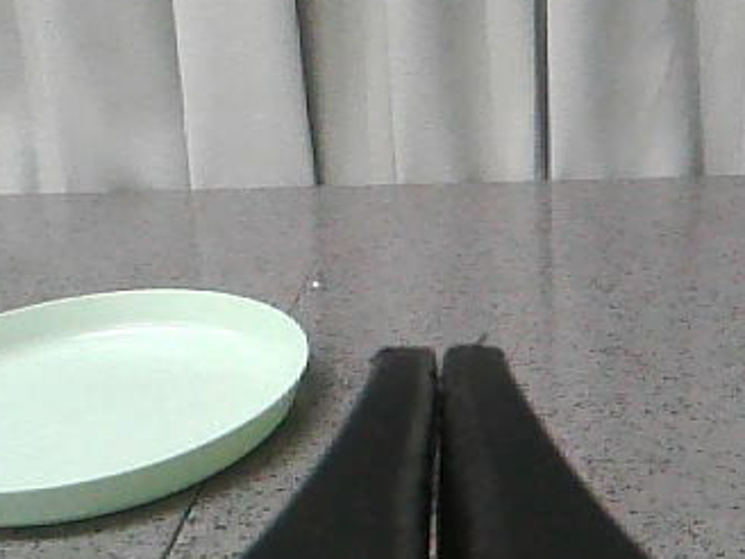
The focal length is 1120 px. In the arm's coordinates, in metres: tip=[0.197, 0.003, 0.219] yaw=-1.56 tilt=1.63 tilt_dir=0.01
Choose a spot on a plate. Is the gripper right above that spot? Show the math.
Plate: at (73, 403)
Spot straight below the gripper: below the picture
Error right in the picture ≈ -0.150 m
Error up in the picture ≈ 0.299 m
Picture right, in the arm's axes = (cos(yaw), sin(yaw)) = (cos(-1.56), sin(-1.56)) = (0.011, -1.000)
Picture up, in the arm's axes = (-sin(yaw), cos(yaw)) = (1.000, 0.011)
Move = error right × picture right + error up × picture up = -0.150 × (0.011, -1.000) + 0.299 × (1.000, 0.011) = (0.297, 0.153) m
Target = tip + move = (0.197, 0.003) + (0.297, 0.153) = (0.494, 0.156) m
Distance to move = √(0.297² + 0.153²) = 0.334 m
Lined up (within 0.02 m)? 0.334 ≥ 0.02, so no
